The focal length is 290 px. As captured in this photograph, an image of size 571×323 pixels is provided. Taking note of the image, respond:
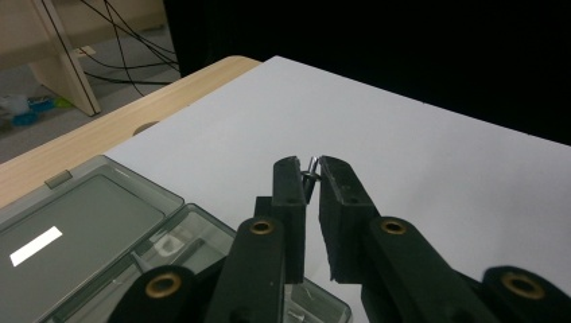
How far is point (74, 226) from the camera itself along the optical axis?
0.768ft

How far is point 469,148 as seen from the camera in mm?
334

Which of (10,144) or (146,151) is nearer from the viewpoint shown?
(146,151)

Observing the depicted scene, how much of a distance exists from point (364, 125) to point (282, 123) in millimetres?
102

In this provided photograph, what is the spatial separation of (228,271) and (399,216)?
239mm

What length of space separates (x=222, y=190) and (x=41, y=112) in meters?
1.720

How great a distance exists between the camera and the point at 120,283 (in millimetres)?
191

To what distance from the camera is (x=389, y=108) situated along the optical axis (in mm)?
392

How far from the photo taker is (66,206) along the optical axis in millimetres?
248

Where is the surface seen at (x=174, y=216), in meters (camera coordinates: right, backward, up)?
(-0.080, -0.209, -0.039)

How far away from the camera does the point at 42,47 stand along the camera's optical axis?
1.181 metres

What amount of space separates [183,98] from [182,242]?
0.262m

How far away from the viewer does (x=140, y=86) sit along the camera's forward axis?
1632mm

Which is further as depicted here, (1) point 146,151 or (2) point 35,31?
(2) point 35,31

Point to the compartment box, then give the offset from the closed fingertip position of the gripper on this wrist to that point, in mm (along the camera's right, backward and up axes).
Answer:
[73, 229], offset (-180, -119, -47)

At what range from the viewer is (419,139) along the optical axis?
34.5 cm

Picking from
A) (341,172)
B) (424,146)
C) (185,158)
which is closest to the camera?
(341,172)

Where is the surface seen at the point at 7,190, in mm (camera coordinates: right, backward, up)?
(-278, -290, -29)
